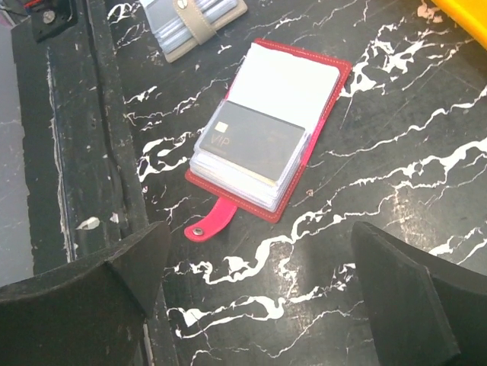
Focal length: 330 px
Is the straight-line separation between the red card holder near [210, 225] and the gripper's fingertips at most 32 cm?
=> Yep
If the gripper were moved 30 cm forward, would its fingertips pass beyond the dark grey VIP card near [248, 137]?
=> Yep
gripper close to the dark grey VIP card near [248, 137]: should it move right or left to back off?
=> Right
